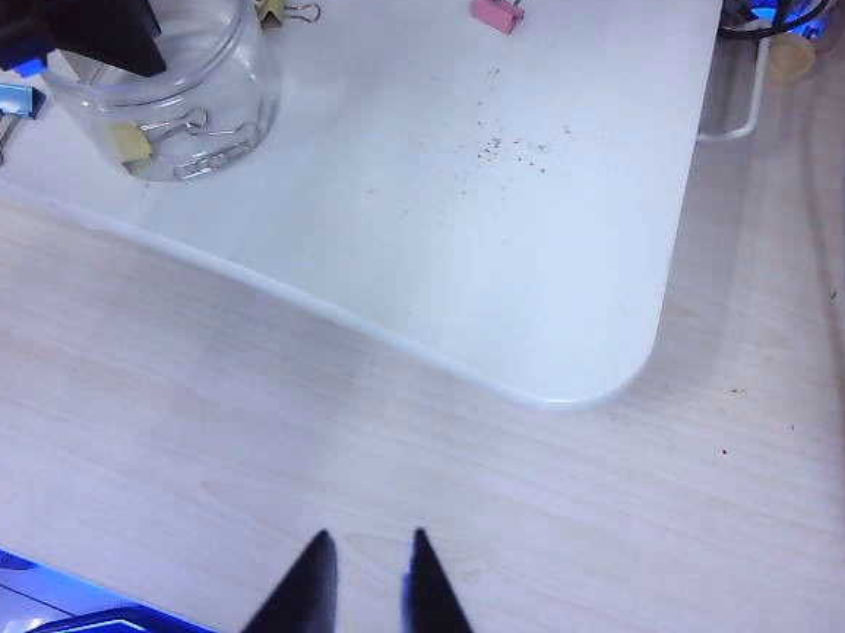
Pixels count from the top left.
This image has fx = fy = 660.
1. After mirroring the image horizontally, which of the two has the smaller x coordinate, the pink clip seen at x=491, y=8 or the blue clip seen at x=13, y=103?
the pink clip
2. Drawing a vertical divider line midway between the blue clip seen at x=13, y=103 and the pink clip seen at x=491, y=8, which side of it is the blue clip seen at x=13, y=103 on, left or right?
left
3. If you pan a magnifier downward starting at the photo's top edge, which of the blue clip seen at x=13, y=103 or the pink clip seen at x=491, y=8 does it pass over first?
the pink clip
